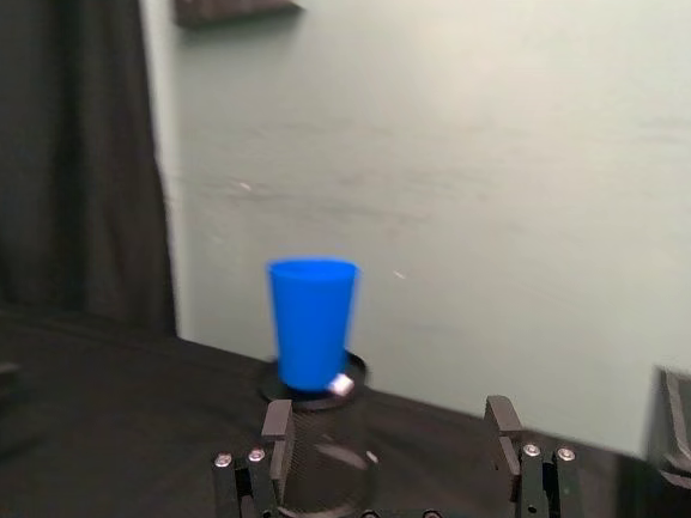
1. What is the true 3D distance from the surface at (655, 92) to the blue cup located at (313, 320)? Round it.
56 cm
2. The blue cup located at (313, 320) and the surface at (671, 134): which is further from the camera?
The surface at (671, 134)
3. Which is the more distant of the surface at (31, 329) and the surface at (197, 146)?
The surface at (197, 146)
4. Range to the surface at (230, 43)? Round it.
86 cm
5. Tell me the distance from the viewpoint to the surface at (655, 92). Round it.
58 cm
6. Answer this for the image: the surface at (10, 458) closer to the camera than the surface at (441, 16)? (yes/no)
Yes
